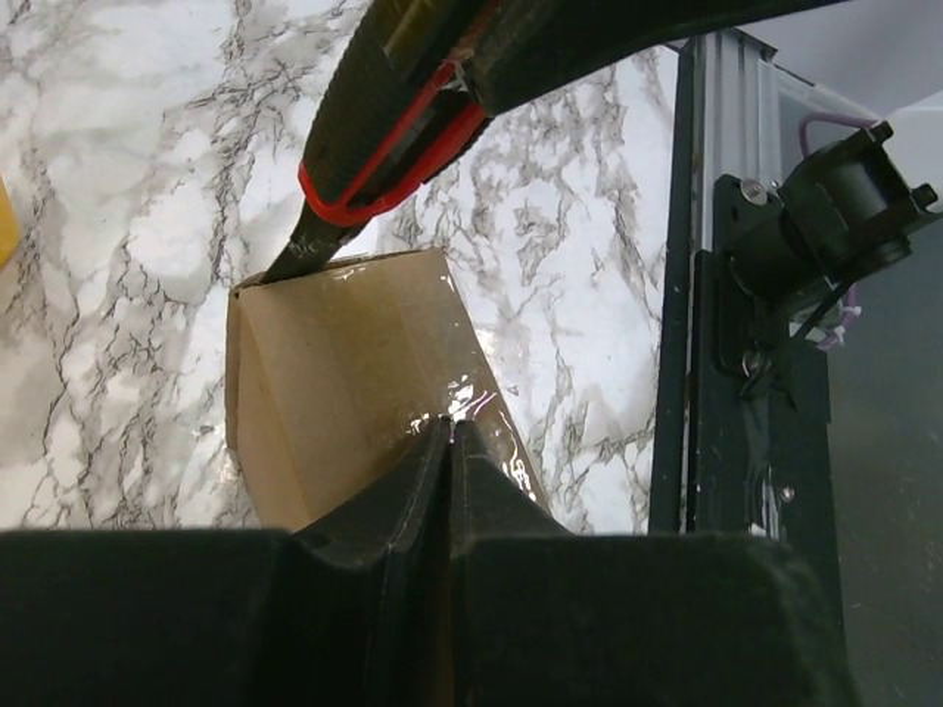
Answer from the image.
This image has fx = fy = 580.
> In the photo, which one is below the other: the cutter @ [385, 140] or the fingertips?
The fingertips
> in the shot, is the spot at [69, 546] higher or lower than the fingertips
Lower
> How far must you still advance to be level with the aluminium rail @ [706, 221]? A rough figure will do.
About 34cm
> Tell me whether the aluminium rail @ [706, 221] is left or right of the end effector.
Right
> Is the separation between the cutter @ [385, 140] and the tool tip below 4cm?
No
